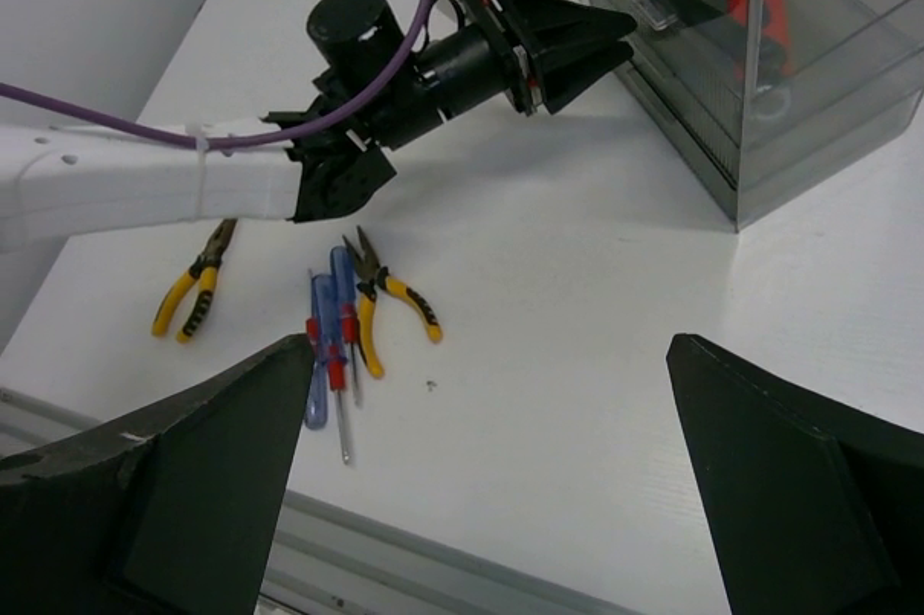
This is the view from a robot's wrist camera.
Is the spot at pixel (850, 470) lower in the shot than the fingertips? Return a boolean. true
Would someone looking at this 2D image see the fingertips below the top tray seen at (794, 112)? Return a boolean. true
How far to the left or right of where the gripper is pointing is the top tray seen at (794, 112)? right 7.5 in
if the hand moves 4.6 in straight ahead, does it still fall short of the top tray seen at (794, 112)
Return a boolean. true
